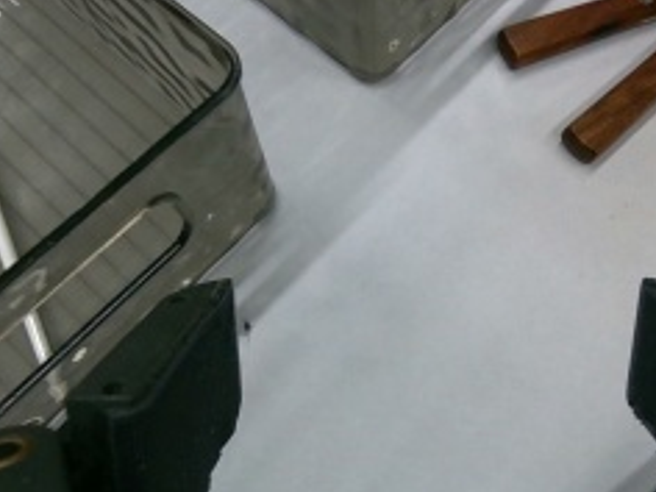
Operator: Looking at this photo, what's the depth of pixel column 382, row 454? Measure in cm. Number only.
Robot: 19.0
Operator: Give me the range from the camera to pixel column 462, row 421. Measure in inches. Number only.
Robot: 7.5
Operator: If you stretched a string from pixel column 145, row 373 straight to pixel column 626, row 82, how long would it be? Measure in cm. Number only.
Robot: 21.3
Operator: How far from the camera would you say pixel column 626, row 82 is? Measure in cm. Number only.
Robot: 21.9
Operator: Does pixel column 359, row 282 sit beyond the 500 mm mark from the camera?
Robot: nope
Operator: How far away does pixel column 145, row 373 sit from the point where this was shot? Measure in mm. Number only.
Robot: 73
